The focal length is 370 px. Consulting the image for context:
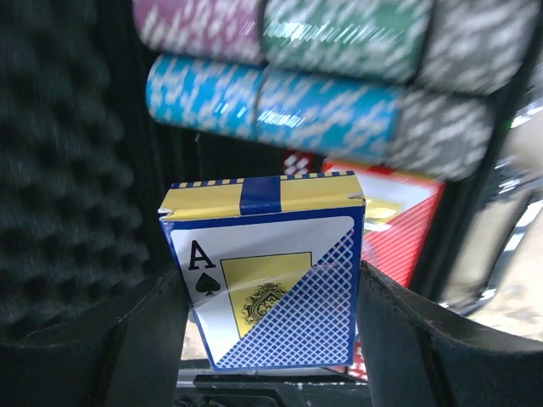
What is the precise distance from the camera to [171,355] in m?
0.114

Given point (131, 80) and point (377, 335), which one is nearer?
point (377, 335)

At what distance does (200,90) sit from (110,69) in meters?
0.059

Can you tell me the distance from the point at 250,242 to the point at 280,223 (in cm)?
1.3

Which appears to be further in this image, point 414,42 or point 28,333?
point 28,333

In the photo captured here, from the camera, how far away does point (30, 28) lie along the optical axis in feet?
0.570

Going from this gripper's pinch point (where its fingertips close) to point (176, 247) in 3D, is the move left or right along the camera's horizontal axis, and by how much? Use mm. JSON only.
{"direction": "left", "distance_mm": 33}

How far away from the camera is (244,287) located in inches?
5.30

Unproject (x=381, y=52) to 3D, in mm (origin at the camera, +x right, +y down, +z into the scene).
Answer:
(47, -65, 157)

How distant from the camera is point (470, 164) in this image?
167 mm

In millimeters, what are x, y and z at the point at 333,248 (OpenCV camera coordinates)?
(21, 15, 123)

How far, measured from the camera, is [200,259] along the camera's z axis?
0.126 metres

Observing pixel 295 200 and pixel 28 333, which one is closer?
pixel 295 200

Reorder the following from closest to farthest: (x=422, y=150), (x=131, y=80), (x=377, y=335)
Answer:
(x=377, y=335)
(x=422, y=150)
(x=131, y=80)

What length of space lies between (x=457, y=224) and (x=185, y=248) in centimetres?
14.6

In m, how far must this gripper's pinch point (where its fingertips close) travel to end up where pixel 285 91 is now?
0.094

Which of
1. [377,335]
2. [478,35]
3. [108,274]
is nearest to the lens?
[377,335]

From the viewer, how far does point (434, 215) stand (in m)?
0.208

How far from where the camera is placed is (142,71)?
211 millimetres

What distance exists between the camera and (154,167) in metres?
0.248

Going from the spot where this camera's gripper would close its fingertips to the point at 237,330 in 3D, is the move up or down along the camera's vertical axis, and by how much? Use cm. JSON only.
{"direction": "down", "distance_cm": 2.3}

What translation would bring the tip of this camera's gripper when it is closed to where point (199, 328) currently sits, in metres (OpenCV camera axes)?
(-0.030, 0.022, 0.001)

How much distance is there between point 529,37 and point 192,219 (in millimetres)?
143

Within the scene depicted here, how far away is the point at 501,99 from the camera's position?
0.505 feet

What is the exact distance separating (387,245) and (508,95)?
0.109 meters

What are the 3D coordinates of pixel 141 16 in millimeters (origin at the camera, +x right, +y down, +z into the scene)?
(-66, -95, 189)

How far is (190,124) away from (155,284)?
12.7cm
